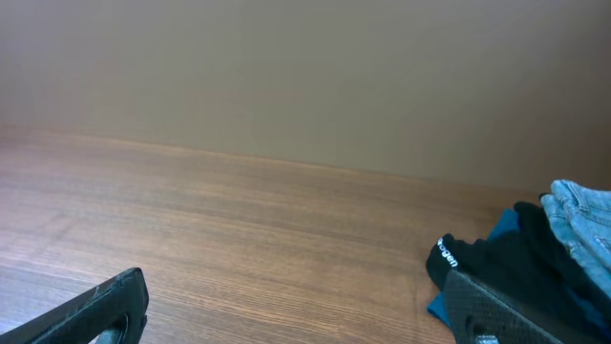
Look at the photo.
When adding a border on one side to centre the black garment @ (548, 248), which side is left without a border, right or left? Left
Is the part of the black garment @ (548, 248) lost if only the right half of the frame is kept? No
